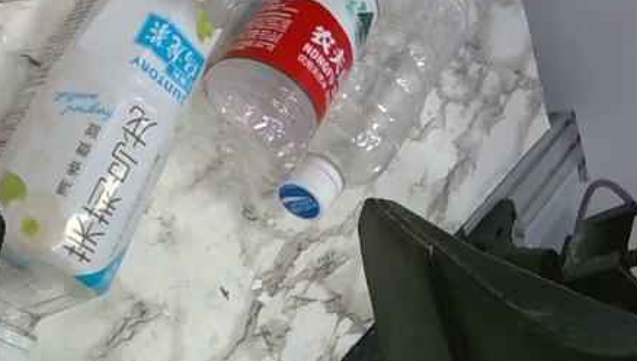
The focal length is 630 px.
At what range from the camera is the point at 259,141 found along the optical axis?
0.291 metres

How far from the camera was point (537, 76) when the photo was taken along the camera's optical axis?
28.90 inches

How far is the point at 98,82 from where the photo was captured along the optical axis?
22.0 cm

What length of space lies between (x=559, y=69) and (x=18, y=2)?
0.659 metres

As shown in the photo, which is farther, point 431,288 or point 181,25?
point 181,25

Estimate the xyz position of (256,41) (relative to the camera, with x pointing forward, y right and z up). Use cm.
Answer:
(30.9, -3.1, 6.9)

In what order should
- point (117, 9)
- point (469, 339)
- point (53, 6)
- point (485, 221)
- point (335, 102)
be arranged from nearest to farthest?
point (469, 339) < point (117, 9) < point (53, 6) < point (335, 102) < point (485, 221)

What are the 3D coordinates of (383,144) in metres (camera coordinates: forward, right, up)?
(0.371, 0.035, 0.021)

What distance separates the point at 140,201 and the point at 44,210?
4.0 cm

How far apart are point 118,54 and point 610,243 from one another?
0.394m

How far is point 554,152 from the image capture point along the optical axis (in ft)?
2.450

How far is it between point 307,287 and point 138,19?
222mm

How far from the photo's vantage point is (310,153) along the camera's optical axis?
348 millimetres

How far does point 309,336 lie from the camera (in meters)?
0.404

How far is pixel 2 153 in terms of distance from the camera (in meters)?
0.210

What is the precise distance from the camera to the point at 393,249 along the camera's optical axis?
13.4 centimetres

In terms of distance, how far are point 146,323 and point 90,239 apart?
0.344ft

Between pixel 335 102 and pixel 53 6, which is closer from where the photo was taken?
pixel 53 6

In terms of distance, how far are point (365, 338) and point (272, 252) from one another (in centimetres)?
11.5

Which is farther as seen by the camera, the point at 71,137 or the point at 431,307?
the point at 71,137

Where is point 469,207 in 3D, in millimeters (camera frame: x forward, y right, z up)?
(587, 128, -22)

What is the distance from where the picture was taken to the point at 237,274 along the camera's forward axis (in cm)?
35.5

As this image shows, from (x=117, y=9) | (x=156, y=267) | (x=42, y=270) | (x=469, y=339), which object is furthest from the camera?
(x=156, y=267)
